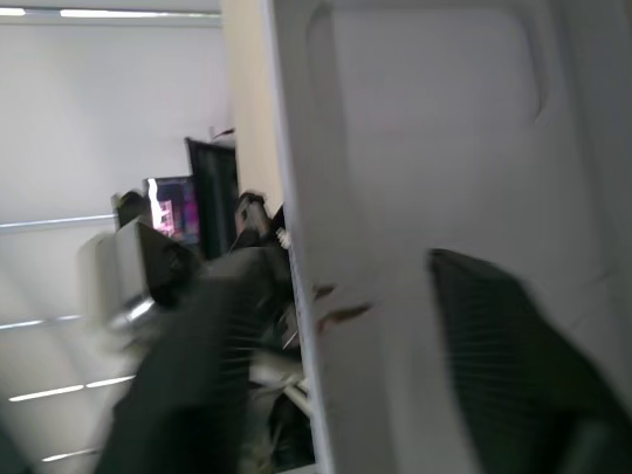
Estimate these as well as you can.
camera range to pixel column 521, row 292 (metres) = 0.079
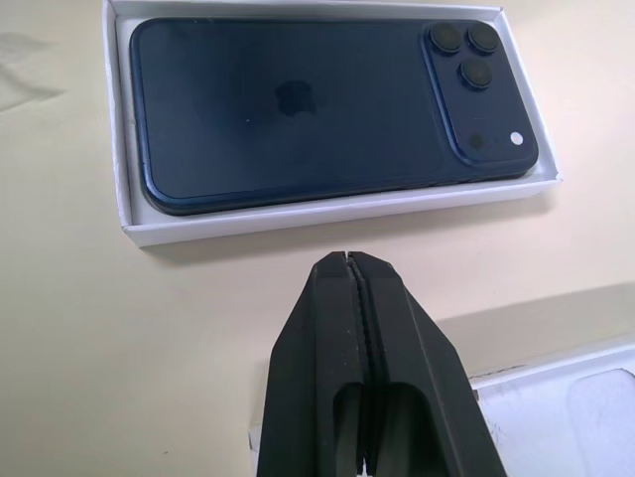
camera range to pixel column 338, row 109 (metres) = 0.151
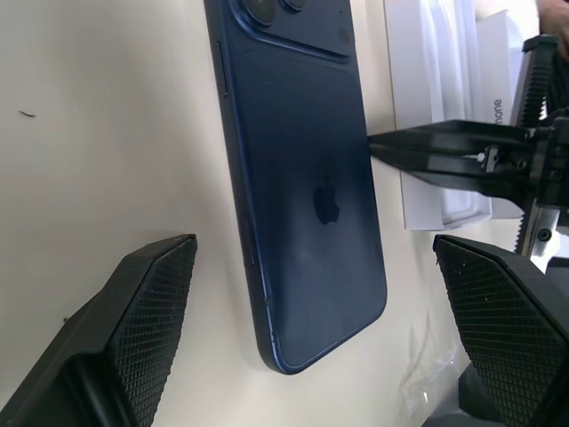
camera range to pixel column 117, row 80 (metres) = 0.090
